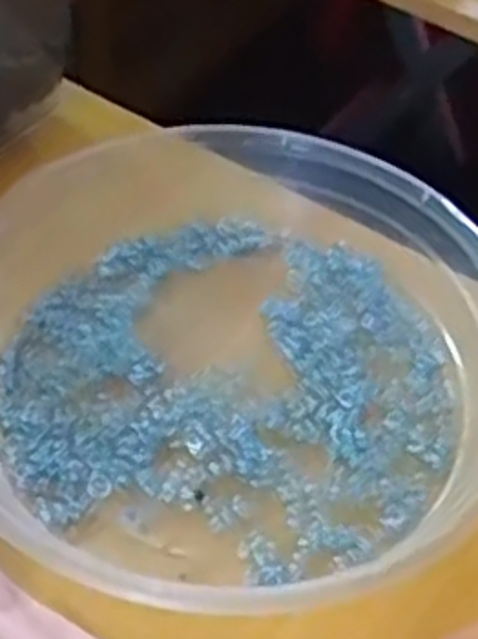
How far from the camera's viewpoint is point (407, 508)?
13.78 inches

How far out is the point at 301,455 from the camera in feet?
1.19

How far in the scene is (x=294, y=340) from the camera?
1.295ft

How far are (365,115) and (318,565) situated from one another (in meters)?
0.90

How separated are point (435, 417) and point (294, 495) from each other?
62mm

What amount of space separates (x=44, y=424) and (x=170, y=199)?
0.15 m

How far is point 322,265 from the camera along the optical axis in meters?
0.42

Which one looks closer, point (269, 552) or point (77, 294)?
point (269, 552)

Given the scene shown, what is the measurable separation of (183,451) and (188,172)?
0.552 ft

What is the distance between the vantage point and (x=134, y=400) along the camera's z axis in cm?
37.1

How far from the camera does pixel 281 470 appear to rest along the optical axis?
35.7 centimetres

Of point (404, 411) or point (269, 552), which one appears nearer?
point (269, 552)

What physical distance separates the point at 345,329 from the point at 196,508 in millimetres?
95

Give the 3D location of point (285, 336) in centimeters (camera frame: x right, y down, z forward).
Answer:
(1.8, 0.7, 39.7)

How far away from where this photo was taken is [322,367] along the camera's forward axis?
0.38 metres

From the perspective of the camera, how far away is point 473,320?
0.39 m

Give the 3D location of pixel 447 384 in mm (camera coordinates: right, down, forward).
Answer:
(77, 24, 384)

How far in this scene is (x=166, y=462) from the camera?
0.36m

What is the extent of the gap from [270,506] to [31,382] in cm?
9.7

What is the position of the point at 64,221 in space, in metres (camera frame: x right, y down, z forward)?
(-0.069, -0.038, 0.417)
